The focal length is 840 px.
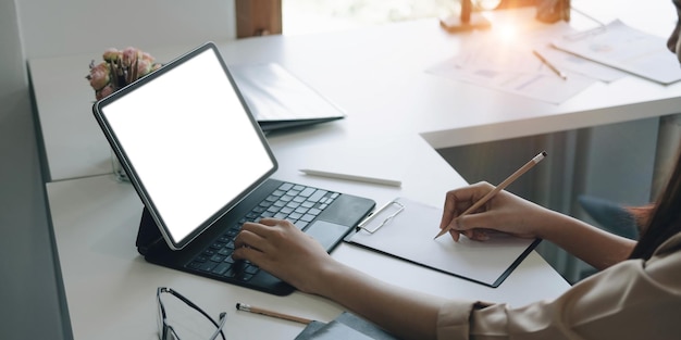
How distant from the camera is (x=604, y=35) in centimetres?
220

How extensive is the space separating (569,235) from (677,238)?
1.34 feet

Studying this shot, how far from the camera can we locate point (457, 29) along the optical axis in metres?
2.26

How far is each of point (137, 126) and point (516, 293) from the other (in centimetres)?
61

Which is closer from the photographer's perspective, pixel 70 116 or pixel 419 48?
pixel 70 116

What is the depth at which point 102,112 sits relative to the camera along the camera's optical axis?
3.93 feet

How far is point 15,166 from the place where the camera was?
6.38 ft

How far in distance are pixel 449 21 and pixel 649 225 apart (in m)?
1.36

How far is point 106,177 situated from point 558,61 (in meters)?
1.13

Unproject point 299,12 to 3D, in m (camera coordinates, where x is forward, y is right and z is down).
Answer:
(2.39, -0.12, -0.45)

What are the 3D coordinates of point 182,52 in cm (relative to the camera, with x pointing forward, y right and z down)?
(213, -40, -30)

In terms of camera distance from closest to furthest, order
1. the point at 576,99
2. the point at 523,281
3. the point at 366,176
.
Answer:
the point at 523,281, the point at 366,176, the point at 576,99

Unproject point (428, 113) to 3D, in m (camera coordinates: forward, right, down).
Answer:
(1.77, 0.19, -0.12)

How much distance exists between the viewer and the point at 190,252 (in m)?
1.26

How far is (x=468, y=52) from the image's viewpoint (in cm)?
212

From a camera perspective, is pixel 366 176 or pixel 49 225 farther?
pixel 49 225

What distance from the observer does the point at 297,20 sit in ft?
7.85

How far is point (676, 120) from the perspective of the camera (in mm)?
1991

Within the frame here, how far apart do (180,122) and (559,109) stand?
0.85 m

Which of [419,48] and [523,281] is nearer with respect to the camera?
[523,281]

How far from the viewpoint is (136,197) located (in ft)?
4.77

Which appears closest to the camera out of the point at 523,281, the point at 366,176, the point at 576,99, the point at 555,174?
the point at 523,281

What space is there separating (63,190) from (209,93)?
0.32m
